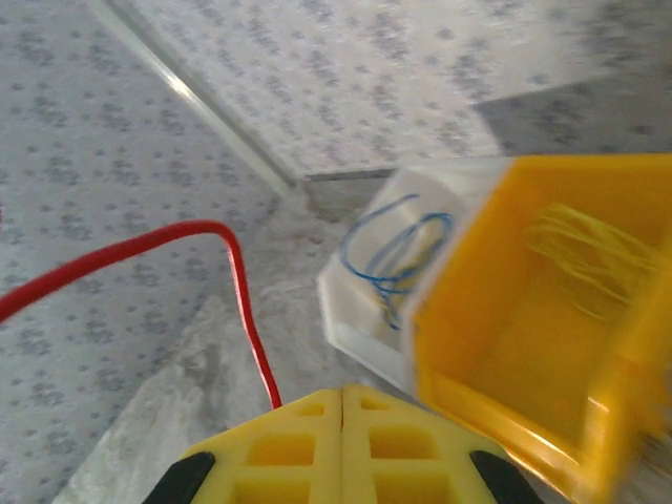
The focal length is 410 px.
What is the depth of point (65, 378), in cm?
65.3
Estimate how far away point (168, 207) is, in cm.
71.4
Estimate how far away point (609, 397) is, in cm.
16.7
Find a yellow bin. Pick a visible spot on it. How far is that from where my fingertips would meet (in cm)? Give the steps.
Where the fingertips would meet: at (342, 407), depth ~ 9.3 cm
Yellow bin: at (563, 385), depth ~ 25.0 cm
Ahead = object depth - fingertip depth = 25.0 - 9.3 = 15.7 cm
Right of the fingertips ~ 13.8 cm
Down from the fingertips ~ 4.7 cm
Total distance = sqrt(ahead**2 + right**2 + down**2) = sqrt(15.7**2 + 13.8**2 + 4.7**2) = 21.4 cm
